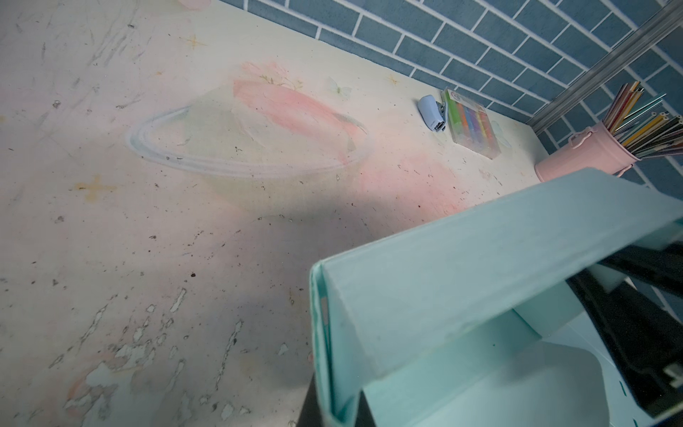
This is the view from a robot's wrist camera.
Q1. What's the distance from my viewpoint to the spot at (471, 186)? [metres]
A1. ~0.398 m

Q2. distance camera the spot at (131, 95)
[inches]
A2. ~9.2 in

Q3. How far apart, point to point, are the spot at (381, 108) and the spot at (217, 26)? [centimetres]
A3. ~26.1 cm

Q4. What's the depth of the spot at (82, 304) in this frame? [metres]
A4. ~0.154 m

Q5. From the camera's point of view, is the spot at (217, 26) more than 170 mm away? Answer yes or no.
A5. Yes

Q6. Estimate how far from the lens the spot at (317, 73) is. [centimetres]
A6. ~37.3 cm

